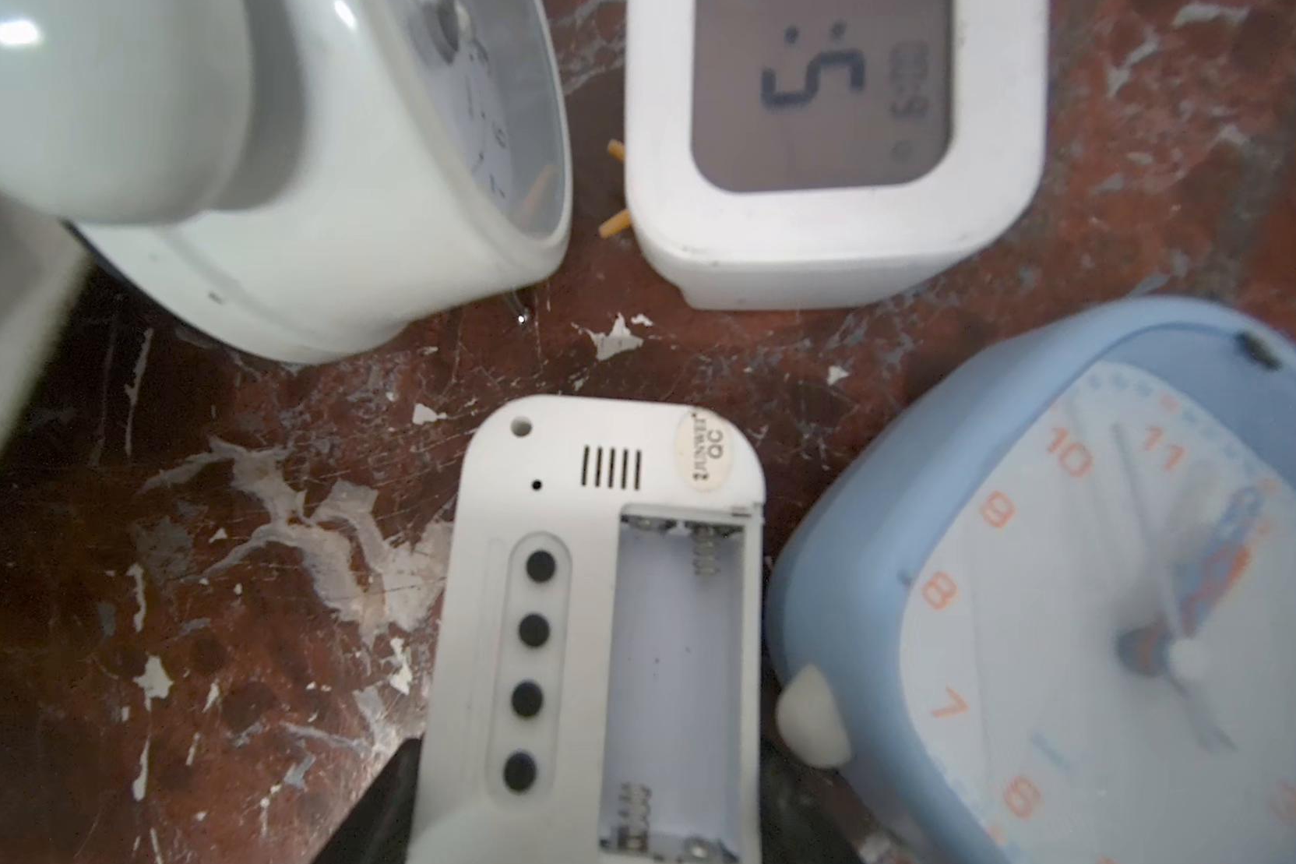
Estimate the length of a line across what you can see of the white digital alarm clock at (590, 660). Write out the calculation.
Real size ≈ 5.3 cm
Edges: (434, 660), (759, 660)
Size in the image = 759 - 434 = 325 px
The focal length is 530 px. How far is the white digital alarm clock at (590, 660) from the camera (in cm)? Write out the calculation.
Distance = focal length · real size / size in the image = 530 · 5.3 / 325 = 8.6 cm
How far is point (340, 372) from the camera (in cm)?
13.4
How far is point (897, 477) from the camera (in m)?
0.084
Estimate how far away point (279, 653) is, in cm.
13.2
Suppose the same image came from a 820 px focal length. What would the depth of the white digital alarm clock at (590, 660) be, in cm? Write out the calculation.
Distance = focal length · real size / size in the image = 820 · 5.3 / 325 = 13.4 cm
